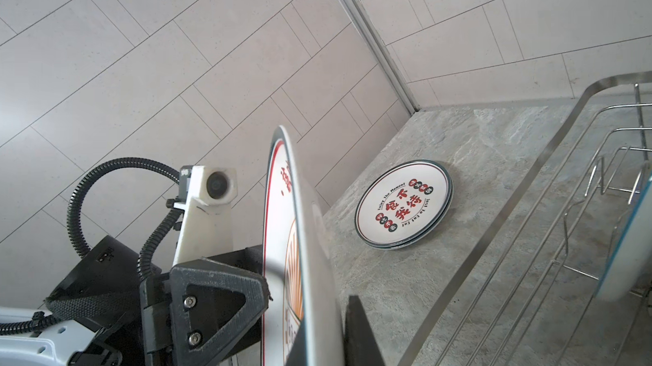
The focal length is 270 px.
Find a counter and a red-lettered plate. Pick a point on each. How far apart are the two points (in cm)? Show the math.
Counter: pixel (479, 147), depth ≈ 53.5 cm
Red-lettered plate: pixel (404, 204), depth ≈ 53.6 cm
Difference across the image ≈ 18.1 cm
Depth difference = 53.6 − 53.5 = 0.1 cm
Straight-line distance = √(difference across the image² + depth difference²) = √(18.1² + 0.1²) = 18.1 cm
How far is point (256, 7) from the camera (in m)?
0.669
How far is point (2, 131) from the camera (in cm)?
52.2
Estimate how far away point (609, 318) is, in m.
0.259
